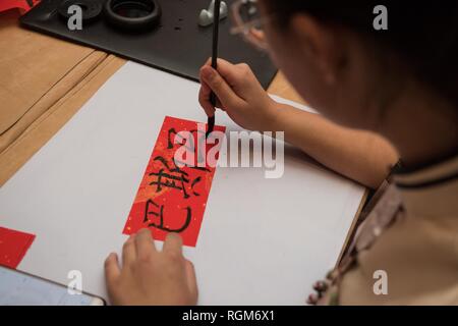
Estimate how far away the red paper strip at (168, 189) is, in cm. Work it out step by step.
Opposite edges: (189, 120), (158, 240)
True size: about 18.3 cm
Size in pixels = sqrt((189 - 158)^2 + (240 - 120)^2) = 124 px
Focal length: about 460 px
Depth = focal length * true size / size in pixels = 460 * 18.3 / 124 = 67.9 cm
